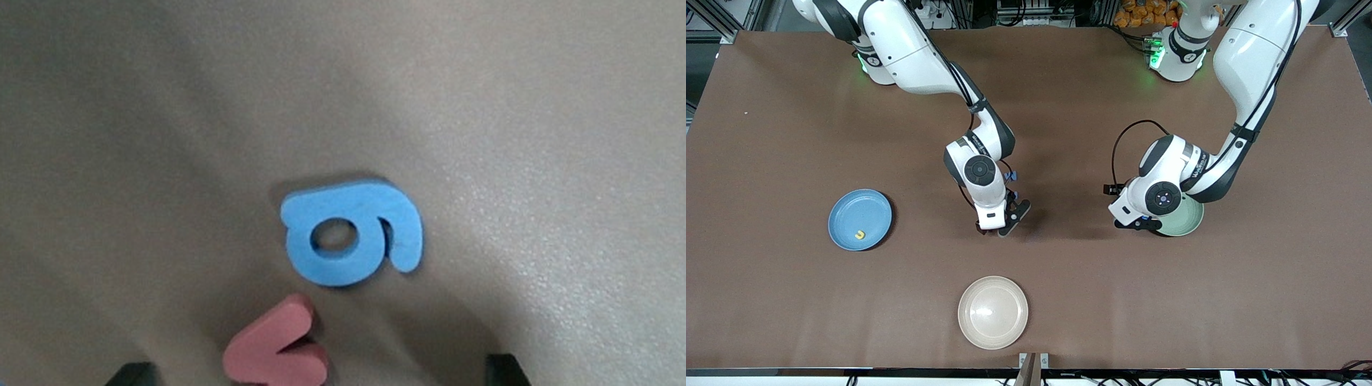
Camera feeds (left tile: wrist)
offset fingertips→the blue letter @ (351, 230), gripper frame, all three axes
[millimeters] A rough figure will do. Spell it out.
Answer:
right by nine millimetres, then up by forty-four millimetres, then back by eighteen millimetres
